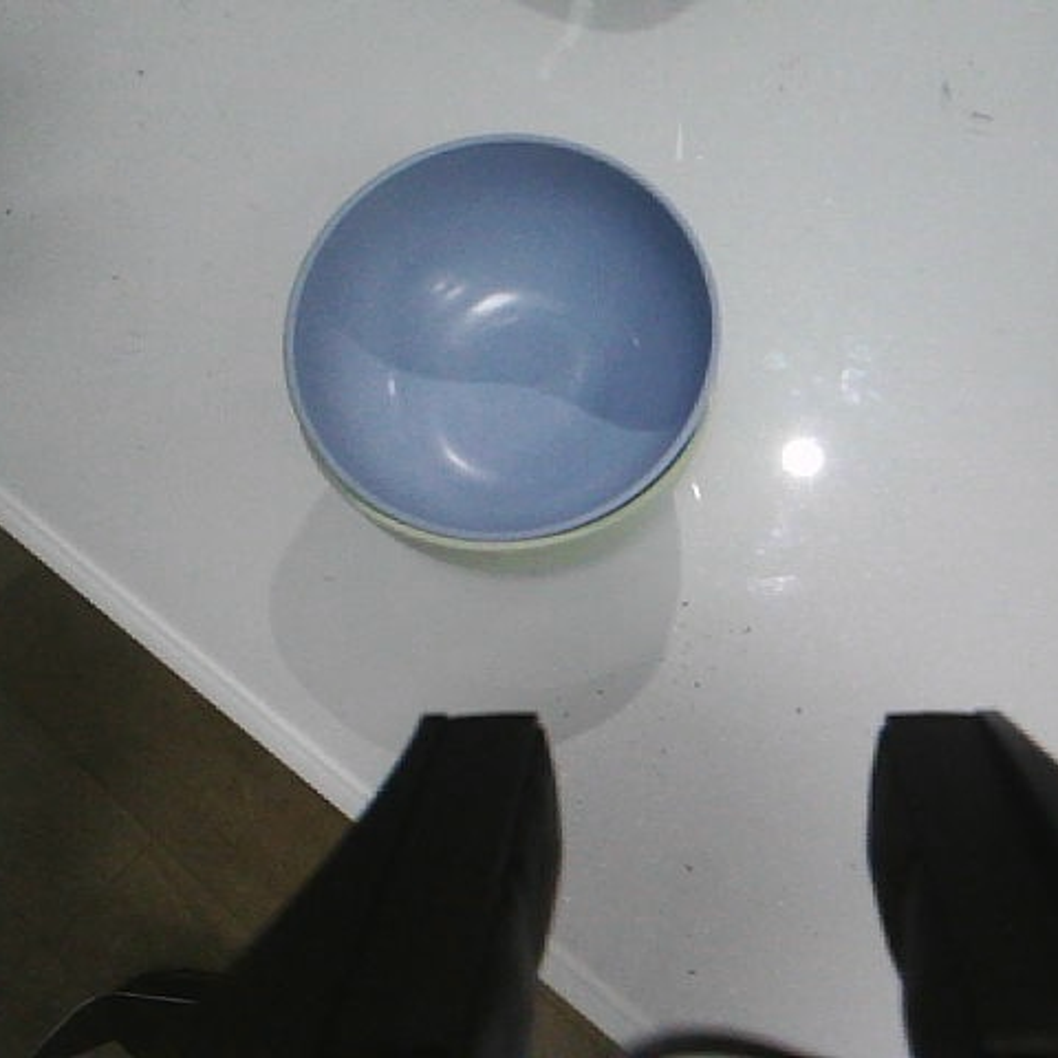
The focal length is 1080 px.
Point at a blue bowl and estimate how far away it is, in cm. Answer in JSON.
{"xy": [501, 342], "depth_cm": 38.9}
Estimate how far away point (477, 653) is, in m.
0.36
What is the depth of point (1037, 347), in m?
0.44
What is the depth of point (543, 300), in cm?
39.0
